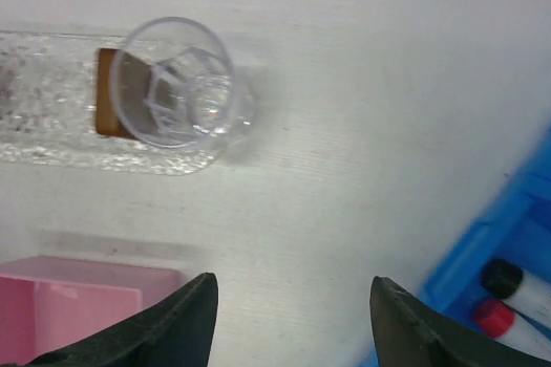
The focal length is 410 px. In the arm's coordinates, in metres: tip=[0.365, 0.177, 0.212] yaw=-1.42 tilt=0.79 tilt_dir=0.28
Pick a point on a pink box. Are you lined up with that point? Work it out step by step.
Pink box: pixel (37, 304)
Where the gripper would land if it went straight down: (327, 233)
Gap right in the image ≈ -0.278 m
Gap up in the image ≈ -0.074 m
Image right, in the arm's axes = (cos(yaw), sin(yaw)) = (cos(-1.42), sin(-1.42)) = (0.150, -0.989)
Image up, in the arm's axes = (-sin(yaw), cos(yaw)) = (0.989, 0.150)
Move = gap right * image right + gap up * image up = -0.278 * (0.150, -0.989) + (-0.074) * (0.989, 0.150) = (-0.115, 0.264) m
New position = tip + move = (0.365, 0.177) + (-0.115, 0.264) = (0.250, 0.441) m
Length of the move = sqrt((-0.115)^2 + 0.264^2) = 0.288 m
Lined up (within 0.02 m)? 0.288 >= 0.02, so no
